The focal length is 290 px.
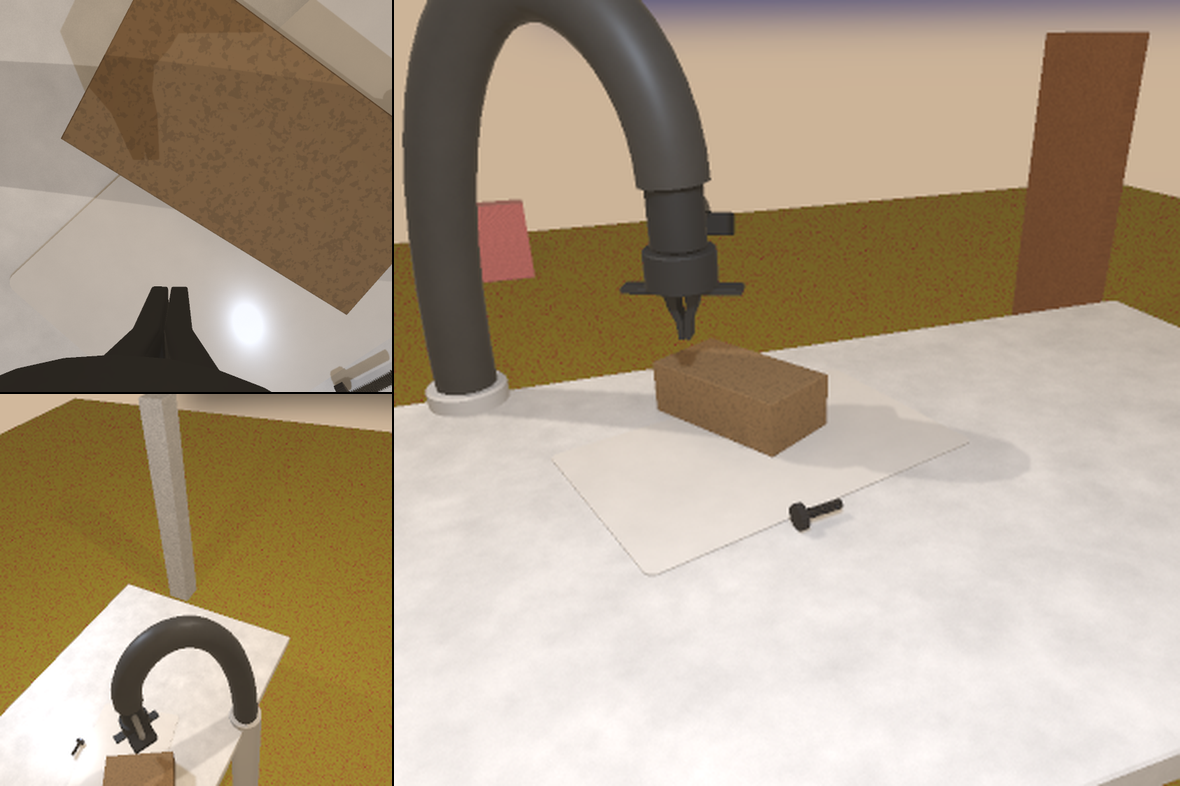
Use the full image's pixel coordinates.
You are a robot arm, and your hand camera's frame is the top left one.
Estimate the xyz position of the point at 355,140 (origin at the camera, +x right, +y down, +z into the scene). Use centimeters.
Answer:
(7.3, -2.6, 13.4)

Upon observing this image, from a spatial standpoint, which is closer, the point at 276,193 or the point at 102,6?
the point at 276,193

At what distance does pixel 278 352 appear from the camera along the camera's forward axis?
0.763 ft

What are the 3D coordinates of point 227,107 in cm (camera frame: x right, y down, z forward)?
(1.4, -4.0, 13.1)

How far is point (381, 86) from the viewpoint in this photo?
0.184 metres

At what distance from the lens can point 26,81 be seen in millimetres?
187

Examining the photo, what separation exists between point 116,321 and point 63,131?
0.148 m

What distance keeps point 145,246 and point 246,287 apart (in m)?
0.082

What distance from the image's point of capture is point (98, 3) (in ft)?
0.579

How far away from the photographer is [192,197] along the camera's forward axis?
0.464 ft

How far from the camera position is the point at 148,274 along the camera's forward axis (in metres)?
0.217

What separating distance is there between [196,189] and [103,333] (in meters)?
0.161

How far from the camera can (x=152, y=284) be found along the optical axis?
0.719 ft

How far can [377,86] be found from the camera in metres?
0.184

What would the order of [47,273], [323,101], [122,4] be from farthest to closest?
[47,273], [122,4], [323,101]

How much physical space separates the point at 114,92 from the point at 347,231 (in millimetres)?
130
